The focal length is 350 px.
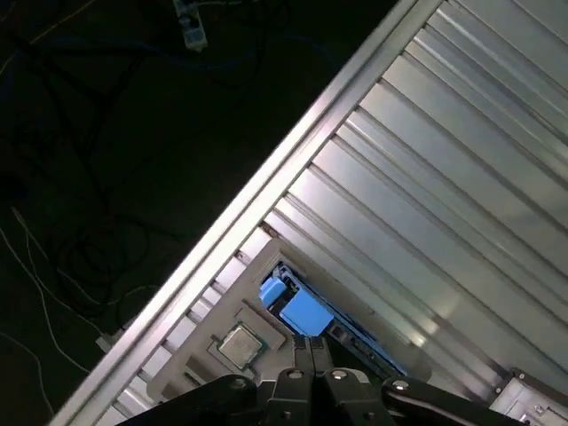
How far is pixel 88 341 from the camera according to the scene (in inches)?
46.78

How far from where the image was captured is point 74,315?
46.79 inches

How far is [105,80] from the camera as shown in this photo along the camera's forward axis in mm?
1176

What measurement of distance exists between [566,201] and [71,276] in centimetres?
132.9

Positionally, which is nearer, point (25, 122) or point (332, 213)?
point (332, 213)

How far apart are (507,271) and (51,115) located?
136.5 cm

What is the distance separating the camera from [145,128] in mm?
1183

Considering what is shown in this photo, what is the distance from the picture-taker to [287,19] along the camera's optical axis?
1204mm

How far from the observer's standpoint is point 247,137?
1193 mm

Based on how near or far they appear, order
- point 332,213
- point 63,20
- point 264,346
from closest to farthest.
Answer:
point 264,346
point 332,213
point 63,20

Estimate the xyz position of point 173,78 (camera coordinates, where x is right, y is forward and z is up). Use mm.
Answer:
(-376, 1187, 472)

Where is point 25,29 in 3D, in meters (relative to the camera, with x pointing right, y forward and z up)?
(-0.865, 1.162, 0.628)

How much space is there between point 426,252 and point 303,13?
1.123 m

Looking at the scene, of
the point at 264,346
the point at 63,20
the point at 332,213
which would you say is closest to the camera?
the point at 264,346

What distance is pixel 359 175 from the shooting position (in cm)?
36.9

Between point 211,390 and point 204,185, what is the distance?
1124mm

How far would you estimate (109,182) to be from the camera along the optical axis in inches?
46.46

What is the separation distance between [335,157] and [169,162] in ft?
3.064

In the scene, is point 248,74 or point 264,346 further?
point 248,74

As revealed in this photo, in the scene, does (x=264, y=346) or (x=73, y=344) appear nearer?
(x=264, y=346)

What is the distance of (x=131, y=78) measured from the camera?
1182 millimetres

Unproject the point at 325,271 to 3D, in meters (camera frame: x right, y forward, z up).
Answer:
(0.043, 0.369, -0.056)

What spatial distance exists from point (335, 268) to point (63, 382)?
126.1 cm
